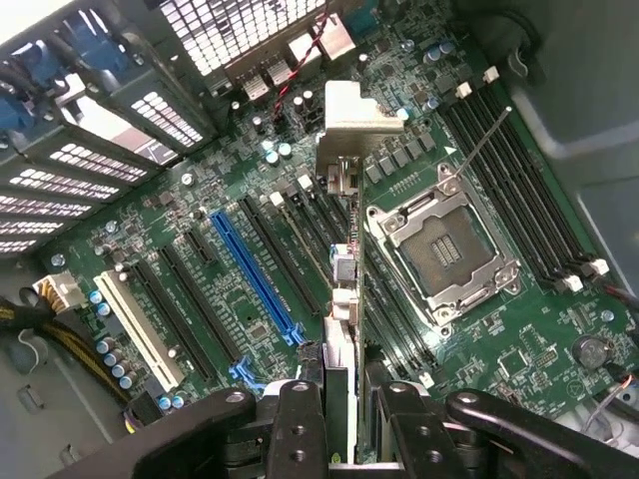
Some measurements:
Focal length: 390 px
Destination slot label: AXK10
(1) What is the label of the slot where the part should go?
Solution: The destination slot label is AXK10.
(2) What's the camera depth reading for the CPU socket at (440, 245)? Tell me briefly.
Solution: 26.2 centimetres from the camera.
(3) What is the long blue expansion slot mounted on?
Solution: The long blue slot is mounted on the green circuit board.
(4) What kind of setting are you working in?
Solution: I'm working inside an open computer case.
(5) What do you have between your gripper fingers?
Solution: I'm holding a circuit card with a metal bracket, seen edge-on.
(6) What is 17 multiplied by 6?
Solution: 102
